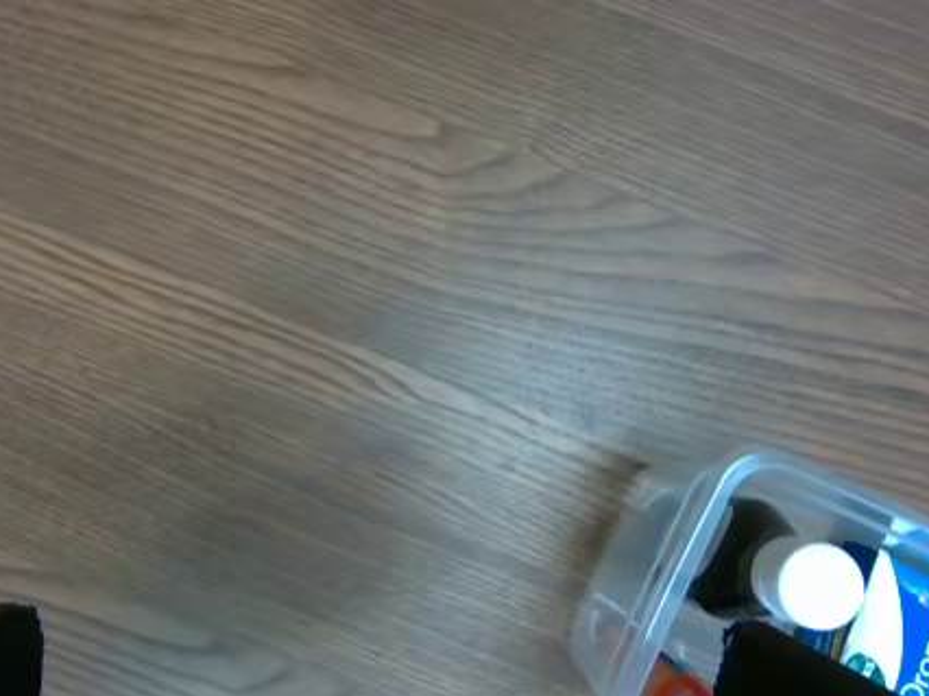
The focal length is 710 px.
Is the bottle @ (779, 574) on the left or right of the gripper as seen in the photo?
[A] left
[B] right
B
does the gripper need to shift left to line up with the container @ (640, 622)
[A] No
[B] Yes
A
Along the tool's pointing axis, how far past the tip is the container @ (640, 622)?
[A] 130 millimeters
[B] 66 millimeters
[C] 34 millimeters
A
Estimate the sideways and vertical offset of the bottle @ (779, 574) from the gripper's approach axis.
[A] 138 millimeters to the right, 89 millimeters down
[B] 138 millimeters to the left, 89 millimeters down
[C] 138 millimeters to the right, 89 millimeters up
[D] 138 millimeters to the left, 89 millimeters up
A
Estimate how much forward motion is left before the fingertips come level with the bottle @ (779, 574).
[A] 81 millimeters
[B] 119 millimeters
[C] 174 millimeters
B
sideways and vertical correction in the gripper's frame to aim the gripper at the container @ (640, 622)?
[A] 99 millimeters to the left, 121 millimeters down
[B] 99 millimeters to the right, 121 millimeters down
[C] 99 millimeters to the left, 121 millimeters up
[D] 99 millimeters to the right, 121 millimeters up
B
